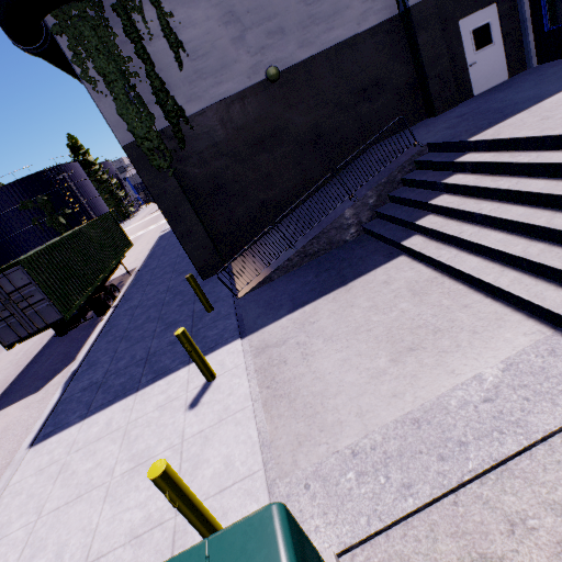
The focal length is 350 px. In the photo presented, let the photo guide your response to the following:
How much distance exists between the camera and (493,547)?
2961 mm

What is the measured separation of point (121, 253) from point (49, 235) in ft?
139

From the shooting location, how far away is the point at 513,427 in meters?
3.63

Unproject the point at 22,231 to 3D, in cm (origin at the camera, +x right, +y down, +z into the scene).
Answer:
(-3744, -731, 5175)

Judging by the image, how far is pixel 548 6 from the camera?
11.2 m

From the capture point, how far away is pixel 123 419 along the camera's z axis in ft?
22.9

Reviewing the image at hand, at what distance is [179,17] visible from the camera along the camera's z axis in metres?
10.3

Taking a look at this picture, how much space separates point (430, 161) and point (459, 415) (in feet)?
22.5

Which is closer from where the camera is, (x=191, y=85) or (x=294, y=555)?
(x=294, y=555)

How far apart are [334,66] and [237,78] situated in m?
3.25

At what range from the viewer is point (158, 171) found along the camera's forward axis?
439 inches

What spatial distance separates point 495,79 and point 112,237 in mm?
19196

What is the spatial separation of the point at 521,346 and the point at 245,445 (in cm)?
390

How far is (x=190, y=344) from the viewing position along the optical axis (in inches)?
254

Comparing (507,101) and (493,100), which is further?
(493,100)

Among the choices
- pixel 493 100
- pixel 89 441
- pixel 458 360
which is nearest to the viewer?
pixel 458 360

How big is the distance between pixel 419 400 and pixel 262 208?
31.3 feet

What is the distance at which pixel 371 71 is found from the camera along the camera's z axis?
11.8 meters

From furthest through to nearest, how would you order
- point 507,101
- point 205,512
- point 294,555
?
1. point 507,101
2. point 205,512
3. point 294,555

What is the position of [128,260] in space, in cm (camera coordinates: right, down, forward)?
(-1101, -151, 2576)

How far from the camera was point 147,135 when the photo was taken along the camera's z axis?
10.5 m

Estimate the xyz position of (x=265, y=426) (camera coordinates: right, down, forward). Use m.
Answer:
(-0.23, 2.13, 5.20)

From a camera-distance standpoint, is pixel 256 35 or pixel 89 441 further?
pixel 256 35
